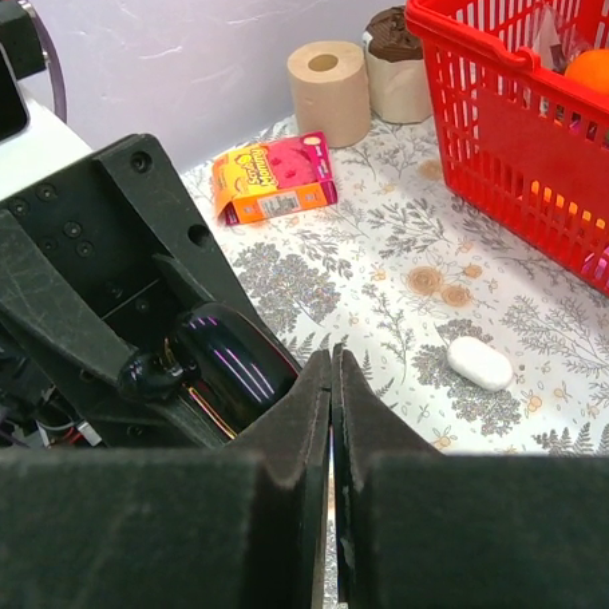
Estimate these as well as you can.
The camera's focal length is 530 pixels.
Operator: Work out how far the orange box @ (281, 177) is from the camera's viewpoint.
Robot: Around 676 mm
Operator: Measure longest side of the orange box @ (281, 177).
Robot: Around 157 mm
